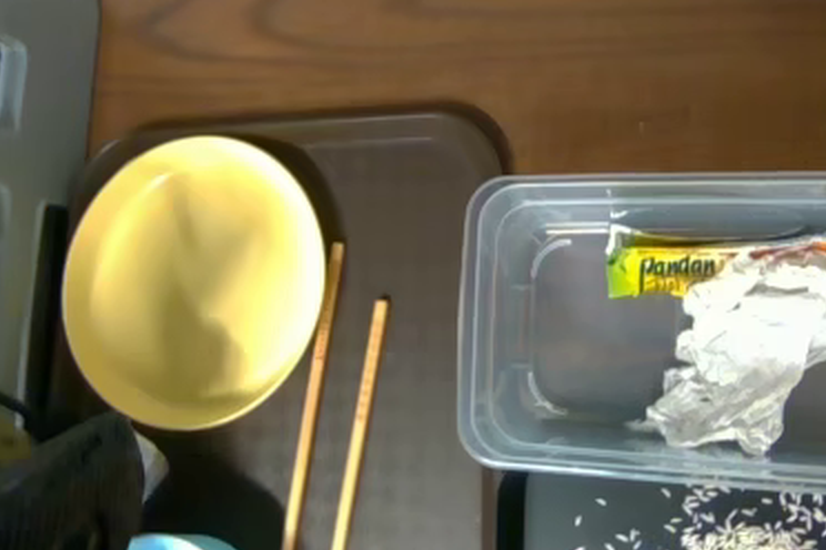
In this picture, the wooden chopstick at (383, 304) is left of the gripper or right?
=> Left!
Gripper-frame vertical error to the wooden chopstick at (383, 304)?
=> Down by 16.4 centimetres
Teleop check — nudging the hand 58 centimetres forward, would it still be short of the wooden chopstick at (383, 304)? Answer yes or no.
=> no
